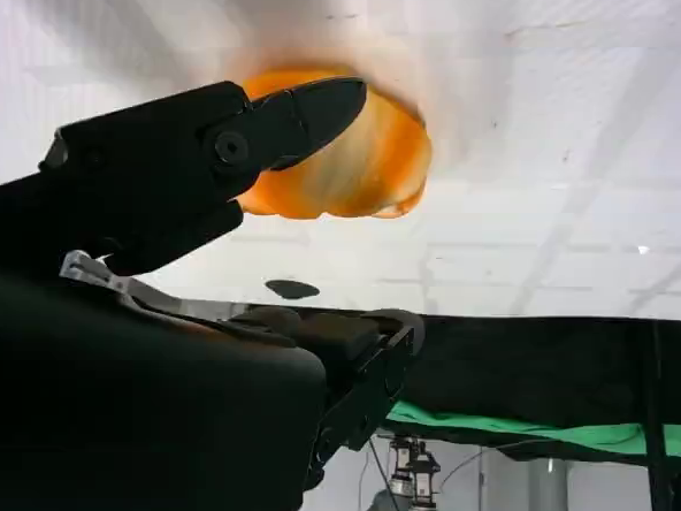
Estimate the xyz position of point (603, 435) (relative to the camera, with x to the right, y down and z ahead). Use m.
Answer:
(0.441, 0.303, 0.756)

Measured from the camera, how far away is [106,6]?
6.72 inches

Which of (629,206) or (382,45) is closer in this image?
(382,45)

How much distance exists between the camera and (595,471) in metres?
1.44

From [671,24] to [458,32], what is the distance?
0.212 feet

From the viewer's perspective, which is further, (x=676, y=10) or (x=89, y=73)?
(x=89, y=73)

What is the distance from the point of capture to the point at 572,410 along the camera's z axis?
0.75m

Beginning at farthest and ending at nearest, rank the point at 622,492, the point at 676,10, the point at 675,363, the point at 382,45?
the point at 622,492
the point at 675,363
the point at 382,45
the point at 676,10

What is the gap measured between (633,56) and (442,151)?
0.09 metres

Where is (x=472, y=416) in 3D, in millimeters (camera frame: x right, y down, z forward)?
(242, 295, 829)

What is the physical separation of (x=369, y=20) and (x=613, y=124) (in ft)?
0.37

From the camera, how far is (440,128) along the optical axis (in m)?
0.21

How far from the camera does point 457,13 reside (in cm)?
14.9

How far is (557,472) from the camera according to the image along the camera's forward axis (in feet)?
4.74

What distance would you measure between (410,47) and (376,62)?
15mm

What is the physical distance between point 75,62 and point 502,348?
30.38 inches

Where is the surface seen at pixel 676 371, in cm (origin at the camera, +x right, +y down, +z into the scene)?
(53.7, 18.5, 71.9)

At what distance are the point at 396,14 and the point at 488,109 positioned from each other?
0.06 metres

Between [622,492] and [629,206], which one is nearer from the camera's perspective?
[629,206]

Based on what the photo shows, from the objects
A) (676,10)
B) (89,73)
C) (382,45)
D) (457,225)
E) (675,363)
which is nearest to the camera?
(676,10)

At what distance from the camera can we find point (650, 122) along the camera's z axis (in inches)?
7.25

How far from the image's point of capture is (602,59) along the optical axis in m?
0.16

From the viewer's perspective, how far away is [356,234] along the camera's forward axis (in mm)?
349
